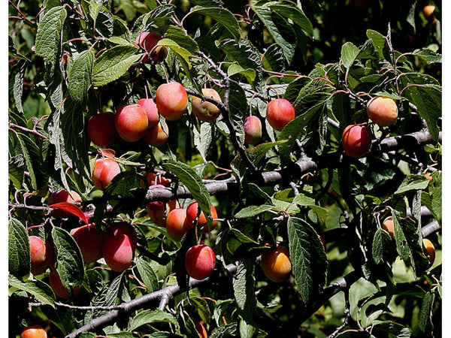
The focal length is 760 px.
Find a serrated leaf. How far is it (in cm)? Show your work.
Pixel: (307, 259)
Edges: (298, 218), (313, 300)
Size in pixels = sqrt((313 - 298)^2 + (300 - 218)^2) = 83 px
Actual size ≈ 7.1 cm
Distance from the camera = focal length * actual size / size in pixels = 760 * 7.1 / 83 = 65.0 cm
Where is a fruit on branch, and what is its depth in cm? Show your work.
Pixel: (171, 101)
Edges: (170, 82), (174, 120)
Size in pixels = sqrt((174 - 170)^2 + (120 - 82)^2) = 38 px
Actual size ≈ 3.2 cm
Distance from the camera = focal length * actual size / size in pixels = 760 * 3.2 / 38 = 64.0 cm
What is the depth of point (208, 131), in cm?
73.9
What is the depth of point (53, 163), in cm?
66.3
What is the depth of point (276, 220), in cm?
68.4
